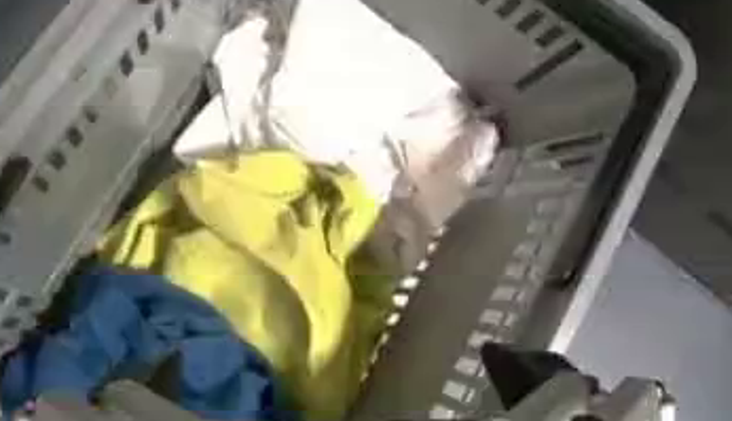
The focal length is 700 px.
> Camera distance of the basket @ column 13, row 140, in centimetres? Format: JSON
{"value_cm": 29.7}
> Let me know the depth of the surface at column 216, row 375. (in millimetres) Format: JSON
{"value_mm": 431}
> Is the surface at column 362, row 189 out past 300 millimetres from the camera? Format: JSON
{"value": true}
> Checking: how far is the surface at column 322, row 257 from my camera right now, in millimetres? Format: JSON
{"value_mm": 440}
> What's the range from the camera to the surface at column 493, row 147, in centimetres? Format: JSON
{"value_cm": 50.3}
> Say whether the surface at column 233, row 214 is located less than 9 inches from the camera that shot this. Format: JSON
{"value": false}
